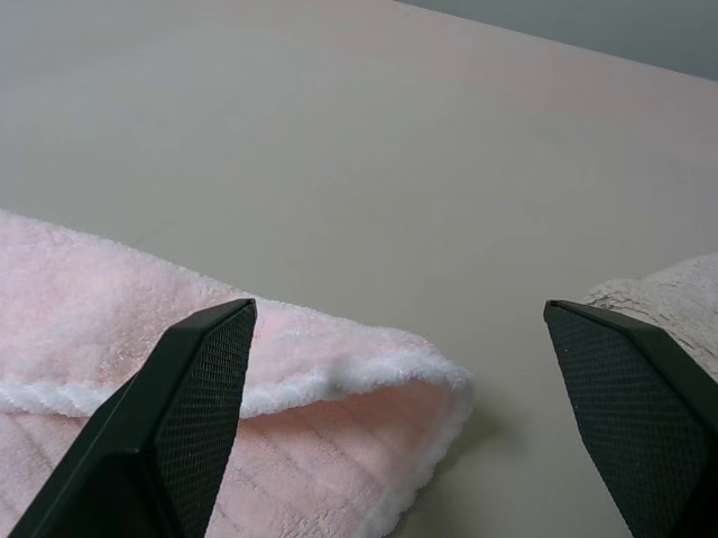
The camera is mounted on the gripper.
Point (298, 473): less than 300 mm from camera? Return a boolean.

true

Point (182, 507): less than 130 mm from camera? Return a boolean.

true

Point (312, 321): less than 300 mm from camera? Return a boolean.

true

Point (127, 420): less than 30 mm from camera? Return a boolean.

false

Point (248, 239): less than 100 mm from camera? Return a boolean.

false

